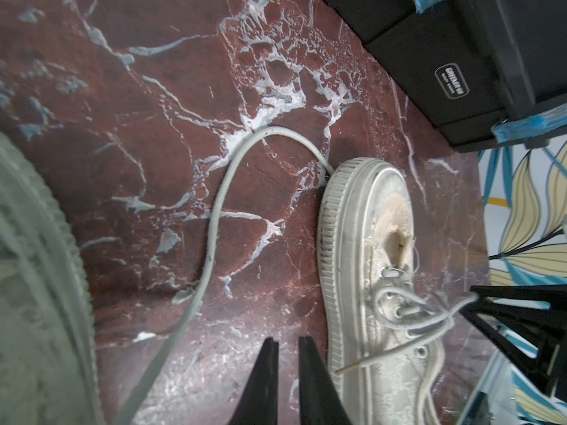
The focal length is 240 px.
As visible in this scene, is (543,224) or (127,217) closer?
(127,217)

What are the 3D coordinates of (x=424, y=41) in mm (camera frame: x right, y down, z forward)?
(145, -165, 242)

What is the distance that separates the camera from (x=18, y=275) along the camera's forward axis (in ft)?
0.245

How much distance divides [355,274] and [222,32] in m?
0.186

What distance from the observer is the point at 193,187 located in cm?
15.0

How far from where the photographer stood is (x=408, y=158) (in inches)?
12.53

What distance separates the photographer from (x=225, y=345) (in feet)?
0.514

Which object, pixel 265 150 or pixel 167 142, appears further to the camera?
pixel 265 150

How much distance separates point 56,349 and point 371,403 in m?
0.183

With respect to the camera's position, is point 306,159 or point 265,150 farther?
point 306,159

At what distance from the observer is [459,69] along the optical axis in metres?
0.263

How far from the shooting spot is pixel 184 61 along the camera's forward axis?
15.1 centimetres

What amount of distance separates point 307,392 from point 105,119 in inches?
5.84

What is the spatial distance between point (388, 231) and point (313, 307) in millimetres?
87

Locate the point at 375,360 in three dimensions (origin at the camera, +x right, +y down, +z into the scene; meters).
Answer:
(0.065, 0.098, 0.168)

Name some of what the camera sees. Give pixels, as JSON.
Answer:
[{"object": "long loose lace", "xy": [213, 227]}]

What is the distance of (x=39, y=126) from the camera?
11.1cm

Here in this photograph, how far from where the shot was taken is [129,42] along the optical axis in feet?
0.439
